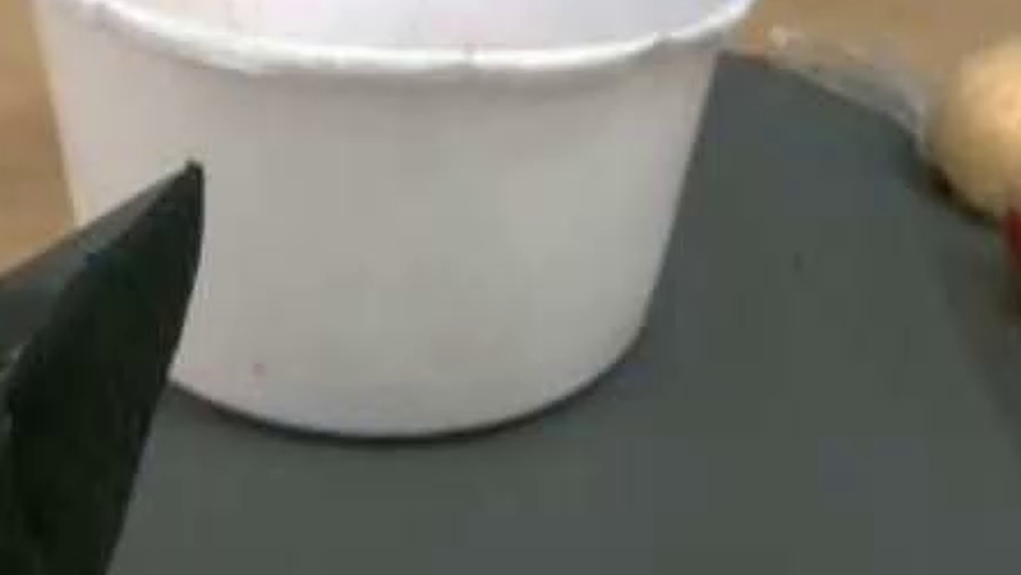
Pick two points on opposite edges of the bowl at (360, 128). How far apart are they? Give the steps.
True span ≈ 17.7 cm
Endpoints: (50, 106), (692, 152)
Span in pixels = √((692 − 50)² + (152 − 106)²) = 644 px
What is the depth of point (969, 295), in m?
0.41
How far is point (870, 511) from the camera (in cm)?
31.3
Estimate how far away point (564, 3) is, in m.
0.42
